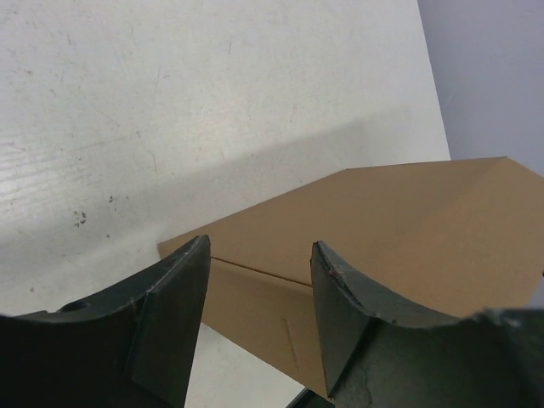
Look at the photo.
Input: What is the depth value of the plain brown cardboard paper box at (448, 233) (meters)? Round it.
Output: approximately 0.18 m
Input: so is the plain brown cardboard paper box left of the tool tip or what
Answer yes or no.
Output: no
